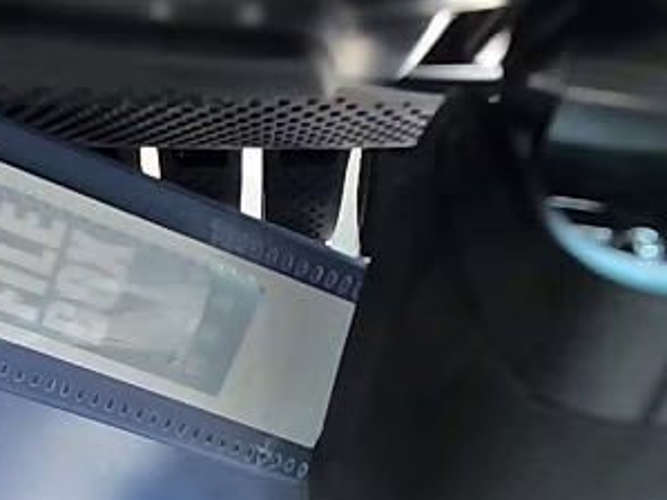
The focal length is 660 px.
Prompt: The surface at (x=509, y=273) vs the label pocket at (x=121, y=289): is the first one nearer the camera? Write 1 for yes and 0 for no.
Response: 1

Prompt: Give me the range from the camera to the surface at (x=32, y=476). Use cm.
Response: 10.6 cm

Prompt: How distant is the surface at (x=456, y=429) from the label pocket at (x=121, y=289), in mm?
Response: 51 mm

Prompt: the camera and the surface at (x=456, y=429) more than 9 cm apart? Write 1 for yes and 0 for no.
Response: 0

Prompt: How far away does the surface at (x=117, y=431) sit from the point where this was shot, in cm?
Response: 9.1 cm

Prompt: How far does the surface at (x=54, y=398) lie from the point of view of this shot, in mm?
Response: 84 mm

